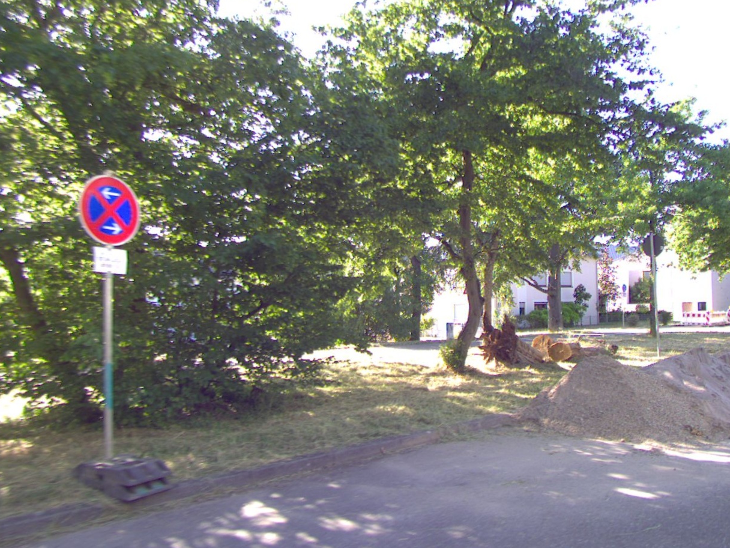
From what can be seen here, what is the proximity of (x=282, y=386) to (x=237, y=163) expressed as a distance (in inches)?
153

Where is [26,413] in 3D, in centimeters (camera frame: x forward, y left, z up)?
(831, 475, -188)

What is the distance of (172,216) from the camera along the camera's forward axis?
7402mm

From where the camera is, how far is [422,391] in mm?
9875

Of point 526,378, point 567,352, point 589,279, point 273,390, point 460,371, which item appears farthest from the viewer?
point 589,279

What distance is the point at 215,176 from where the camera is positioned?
25.8 feet

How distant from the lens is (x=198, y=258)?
24.8 feet

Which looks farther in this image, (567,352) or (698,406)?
(567,352)

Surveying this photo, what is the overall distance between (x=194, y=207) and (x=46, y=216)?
1.85 m

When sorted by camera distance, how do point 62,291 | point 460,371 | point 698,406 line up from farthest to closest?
point 460,371, point 62,291, point 698,406

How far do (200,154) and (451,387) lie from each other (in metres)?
5.61

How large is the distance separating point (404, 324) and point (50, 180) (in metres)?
22.6

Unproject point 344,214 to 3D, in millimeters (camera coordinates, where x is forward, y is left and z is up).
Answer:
(9419, 315, 889)

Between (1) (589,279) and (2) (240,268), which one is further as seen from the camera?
(1) (589,279)

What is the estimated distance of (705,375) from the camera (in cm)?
896

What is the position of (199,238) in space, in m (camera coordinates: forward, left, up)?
(7.52, 2.09, 0.42)

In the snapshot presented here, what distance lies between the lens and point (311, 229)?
10.2 meters

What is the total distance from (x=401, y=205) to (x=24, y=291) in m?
5.95

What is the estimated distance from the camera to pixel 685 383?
8218mm

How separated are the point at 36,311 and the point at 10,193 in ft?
4.96

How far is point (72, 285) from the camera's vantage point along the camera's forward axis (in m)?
9.35

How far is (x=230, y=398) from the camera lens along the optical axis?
32.5 ft

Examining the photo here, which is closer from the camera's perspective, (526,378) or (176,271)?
(176,271)
